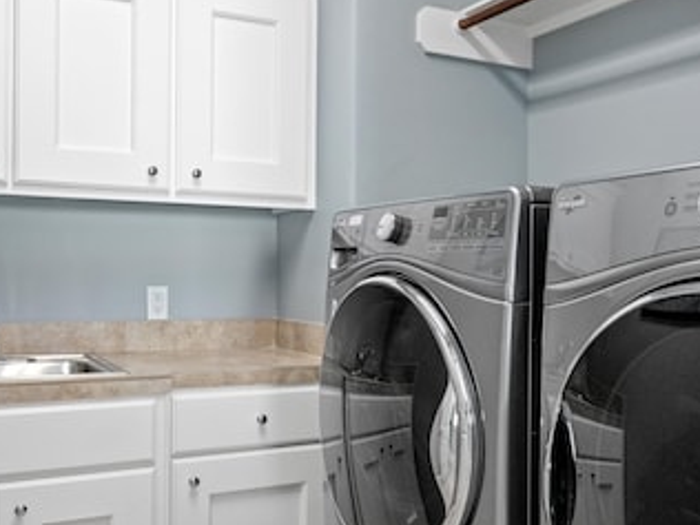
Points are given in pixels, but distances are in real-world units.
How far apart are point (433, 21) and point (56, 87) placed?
46.0 inches

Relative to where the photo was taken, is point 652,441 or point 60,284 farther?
point 60,284

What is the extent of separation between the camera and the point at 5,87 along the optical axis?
2.26 meters

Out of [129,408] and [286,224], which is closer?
[129,408]

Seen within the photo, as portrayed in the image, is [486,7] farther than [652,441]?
Yes

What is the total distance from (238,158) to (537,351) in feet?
4.90

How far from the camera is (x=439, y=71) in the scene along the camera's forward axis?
2.63m

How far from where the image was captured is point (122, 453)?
2053 mm

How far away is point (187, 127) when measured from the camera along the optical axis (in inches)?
98.3

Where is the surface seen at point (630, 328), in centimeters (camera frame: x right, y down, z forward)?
(37, 9, 107)

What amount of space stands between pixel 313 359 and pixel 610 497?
144 cm

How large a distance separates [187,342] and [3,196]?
75 centimetres

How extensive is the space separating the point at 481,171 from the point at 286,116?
0.67 metres

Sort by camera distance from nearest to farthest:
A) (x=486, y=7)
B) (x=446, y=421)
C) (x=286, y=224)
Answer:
(x=446, y=421) → (x=486, y=7) → (x=286, y=224)

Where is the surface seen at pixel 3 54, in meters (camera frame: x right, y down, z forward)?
(-0.96, -0.57, 2.26)

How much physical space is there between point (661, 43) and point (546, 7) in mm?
392

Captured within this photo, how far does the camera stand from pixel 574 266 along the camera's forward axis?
46.0 inches

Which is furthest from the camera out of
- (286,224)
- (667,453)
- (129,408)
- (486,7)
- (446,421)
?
(286,224)

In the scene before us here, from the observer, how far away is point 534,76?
2771mm

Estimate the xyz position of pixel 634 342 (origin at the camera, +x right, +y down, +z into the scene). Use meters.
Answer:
(0.38, 0.11, 1.07)

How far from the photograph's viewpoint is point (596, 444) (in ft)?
3.68

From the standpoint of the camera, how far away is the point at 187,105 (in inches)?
98.0

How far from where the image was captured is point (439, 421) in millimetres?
1420
